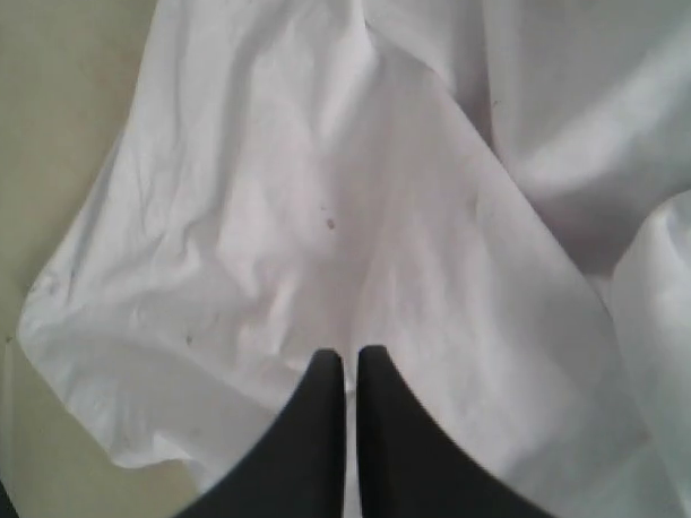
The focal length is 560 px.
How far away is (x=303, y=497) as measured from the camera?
6.7cm

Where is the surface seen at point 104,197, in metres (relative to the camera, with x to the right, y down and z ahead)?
(-0.149, -0.038, 0.345)

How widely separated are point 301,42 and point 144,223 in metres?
0.143

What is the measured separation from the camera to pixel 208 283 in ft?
0.990

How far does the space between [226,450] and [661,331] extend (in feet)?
0.692

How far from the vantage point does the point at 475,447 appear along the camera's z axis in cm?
20.4

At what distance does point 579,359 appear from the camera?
171 mm

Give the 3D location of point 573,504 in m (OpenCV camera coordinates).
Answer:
(0.077, 0.083, 0.194)

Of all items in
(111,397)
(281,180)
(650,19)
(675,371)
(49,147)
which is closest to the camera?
(675,371)

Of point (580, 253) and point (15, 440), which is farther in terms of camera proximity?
point (15, 440)

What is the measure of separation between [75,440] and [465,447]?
302 millimetres

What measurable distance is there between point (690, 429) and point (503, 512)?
0.260 feet

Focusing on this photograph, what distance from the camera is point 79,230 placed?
36.1 cm

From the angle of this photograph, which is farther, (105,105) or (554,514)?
(105,105)

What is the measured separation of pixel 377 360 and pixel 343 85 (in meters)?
0.171

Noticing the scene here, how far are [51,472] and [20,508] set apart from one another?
0.058 metres

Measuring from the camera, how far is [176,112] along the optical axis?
0.317 meters

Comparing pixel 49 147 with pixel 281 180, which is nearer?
pixel 281 180

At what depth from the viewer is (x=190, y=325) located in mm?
308

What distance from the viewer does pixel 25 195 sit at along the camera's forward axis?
17.24 inches

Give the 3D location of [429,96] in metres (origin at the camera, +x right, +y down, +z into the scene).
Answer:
(0.032, -0.062, 0.211)

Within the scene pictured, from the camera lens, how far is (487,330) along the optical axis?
0.602ft

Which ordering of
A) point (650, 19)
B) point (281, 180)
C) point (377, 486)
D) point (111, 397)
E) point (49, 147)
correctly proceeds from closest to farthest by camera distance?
1. point (377, 486)
2. point (650, 19)
3. point (281, 180)
4. point (111, 397)
5. point (49, 147)
